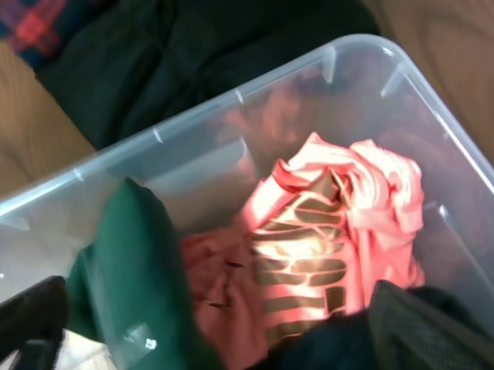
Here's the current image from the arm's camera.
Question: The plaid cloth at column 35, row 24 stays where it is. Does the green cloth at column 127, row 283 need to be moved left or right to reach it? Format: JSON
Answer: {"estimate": "left"}

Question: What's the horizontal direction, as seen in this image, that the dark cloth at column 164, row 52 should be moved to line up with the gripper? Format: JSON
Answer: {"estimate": "right"}

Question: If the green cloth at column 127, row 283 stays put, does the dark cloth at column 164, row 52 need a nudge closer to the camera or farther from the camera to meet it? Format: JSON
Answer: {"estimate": "closer"}

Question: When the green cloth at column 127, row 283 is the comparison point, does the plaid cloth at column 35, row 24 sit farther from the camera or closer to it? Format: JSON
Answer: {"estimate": "farther"}

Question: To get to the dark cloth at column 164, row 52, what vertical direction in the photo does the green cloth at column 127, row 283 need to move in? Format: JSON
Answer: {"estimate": "up"}

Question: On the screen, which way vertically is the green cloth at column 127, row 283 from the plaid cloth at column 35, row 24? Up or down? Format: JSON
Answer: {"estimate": "down"}

